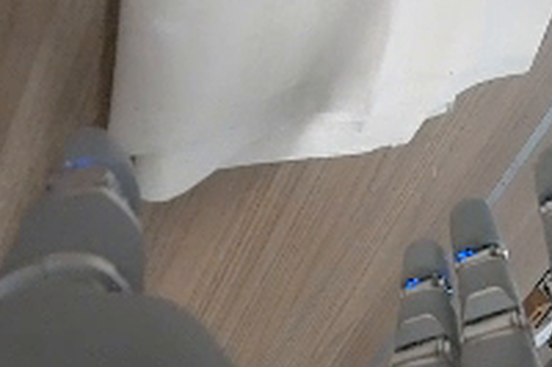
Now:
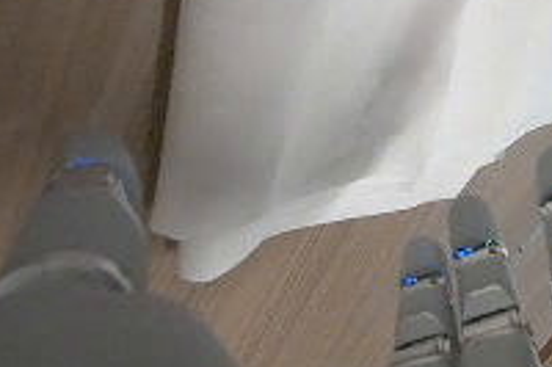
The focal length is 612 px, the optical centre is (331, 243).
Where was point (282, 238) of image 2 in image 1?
[239, 172]
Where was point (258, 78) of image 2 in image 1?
[204, 1]
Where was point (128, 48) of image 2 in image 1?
out of view
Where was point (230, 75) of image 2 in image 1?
out of view
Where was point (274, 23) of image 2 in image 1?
out of view
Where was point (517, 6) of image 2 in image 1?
out of view
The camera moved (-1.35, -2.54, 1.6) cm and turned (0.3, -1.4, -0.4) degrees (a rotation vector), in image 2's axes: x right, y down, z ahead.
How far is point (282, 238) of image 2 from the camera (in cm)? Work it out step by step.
Same point in image 1: (239, 172)
Lens distortion: small, but non-square pixels can throw off triangulation
Depth by eye: about 25.9 cm
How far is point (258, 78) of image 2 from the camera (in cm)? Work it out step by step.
Same point in image 1: (204, 1)
Lens distortion: small, but non-square pixels can throw off triangulation
Depth by eye: about 17.9 cm
